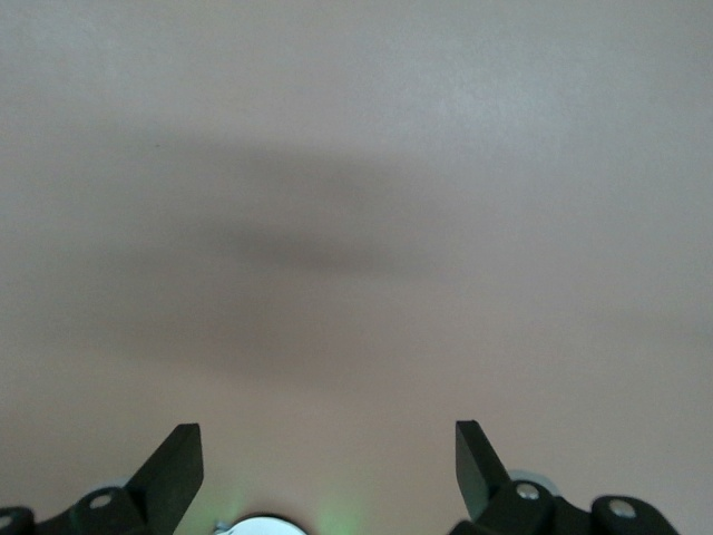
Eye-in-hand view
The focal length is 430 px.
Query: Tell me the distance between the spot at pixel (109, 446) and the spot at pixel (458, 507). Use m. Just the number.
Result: 0.515
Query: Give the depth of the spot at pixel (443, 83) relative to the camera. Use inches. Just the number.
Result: 17.5
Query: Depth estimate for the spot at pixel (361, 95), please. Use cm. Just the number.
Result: 45.6
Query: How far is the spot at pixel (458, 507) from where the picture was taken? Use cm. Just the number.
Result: 60.4
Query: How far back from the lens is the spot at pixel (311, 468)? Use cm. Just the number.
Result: 60.7
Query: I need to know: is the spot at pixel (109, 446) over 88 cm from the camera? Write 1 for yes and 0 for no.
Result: 0
